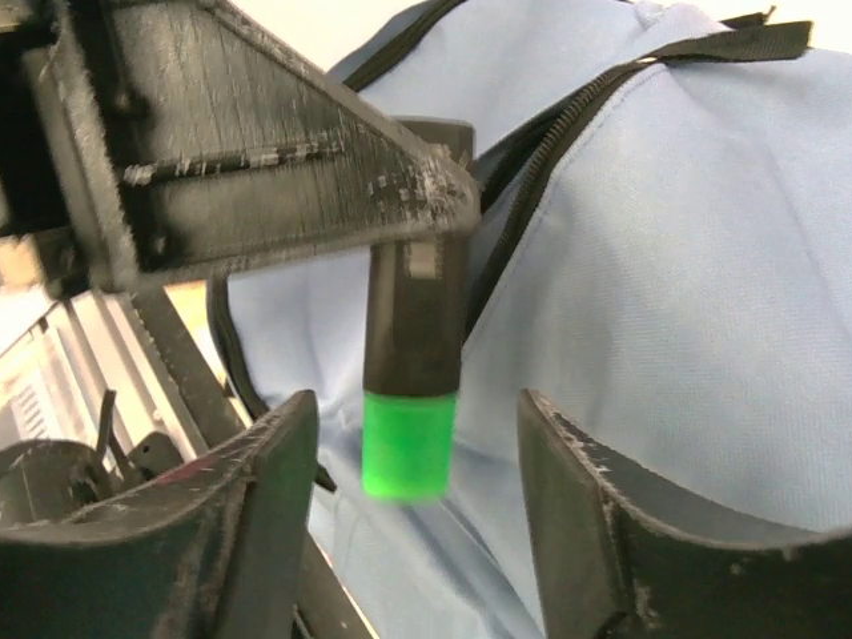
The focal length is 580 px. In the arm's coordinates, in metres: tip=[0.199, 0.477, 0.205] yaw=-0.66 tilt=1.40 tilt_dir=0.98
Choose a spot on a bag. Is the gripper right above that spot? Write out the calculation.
Bag: pixel (734, 269)
Going straight down, the gripper lands at: (428, 411)
Gap right in the image ≈ 0.084 m
Gap up in the image ≈ 0.035 m
Image right, in the arm's axes = (cos(yaw), sin(yaw)) = (cos(-0.66), sin(-0.66)) = (0.790, -0.613)
Image up, in the arm's axes = (-sin(yaw), cos(yaw)) = (0.613, 0.790)
Move = gap right × image right + gap up × image up = 0.084 × (0.790, -0.613) + 0.035 × (0.613, 0.790) = (0.088, -0.024) m
Target = tip + move = (0.199, 0.477) + (0.088, -0.024) = (0.287, 0.453) m
Distance to move = √(0.088² + (-0.024)²) = 0.091 m
Lined up (within 0.02 m)? 0.091 ≥ 0.02, so no
